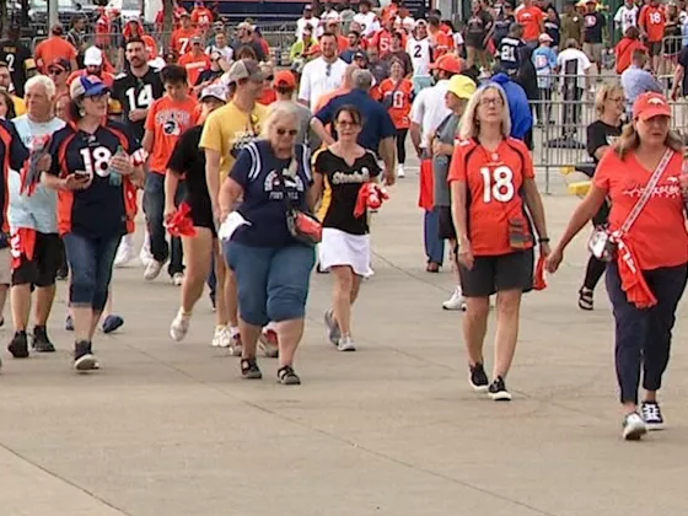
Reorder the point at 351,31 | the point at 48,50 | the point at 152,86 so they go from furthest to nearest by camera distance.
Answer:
1. the point at 351,31
2. the point at 48,50
3. the point at 152,86

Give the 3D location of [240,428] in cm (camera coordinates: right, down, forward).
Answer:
(-53, 87, 1212)

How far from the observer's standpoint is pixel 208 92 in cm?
1630

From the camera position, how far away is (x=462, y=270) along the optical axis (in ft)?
42.5

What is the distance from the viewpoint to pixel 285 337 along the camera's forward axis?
1359 cm

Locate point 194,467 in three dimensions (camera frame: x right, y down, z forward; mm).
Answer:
(-688, 965, 10938)

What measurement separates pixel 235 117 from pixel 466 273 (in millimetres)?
2559

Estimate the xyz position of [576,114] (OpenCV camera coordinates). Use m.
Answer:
(2.90, -1.78, 29.38)

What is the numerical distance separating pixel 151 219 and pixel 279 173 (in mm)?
5394

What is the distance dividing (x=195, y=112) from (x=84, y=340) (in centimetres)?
317

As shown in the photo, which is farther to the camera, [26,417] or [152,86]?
[152,86]

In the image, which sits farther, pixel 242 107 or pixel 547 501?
pixel 242 107

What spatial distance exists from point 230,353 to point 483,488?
16.5 feet

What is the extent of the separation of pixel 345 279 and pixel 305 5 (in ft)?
159

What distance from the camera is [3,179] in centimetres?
1380

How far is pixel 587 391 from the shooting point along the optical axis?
13582 mm

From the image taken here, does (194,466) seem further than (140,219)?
No

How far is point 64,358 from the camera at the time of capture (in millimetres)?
14927

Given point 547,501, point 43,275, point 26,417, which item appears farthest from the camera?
point 43,275

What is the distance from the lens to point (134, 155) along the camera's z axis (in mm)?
15299

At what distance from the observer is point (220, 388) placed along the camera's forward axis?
13623 millimetres

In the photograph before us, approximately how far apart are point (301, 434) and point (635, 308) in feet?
5.87

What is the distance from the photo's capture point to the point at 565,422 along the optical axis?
12393 millimetres
